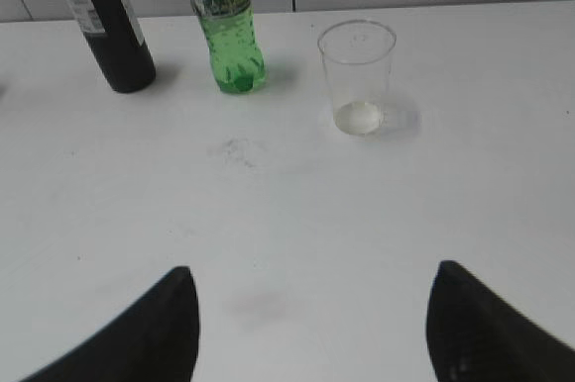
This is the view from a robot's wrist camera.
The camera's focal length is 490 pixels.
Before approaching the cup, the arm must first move 4.8 cm right and 1.3 cm up.
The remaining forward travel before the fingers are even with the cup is 40.8 cm.
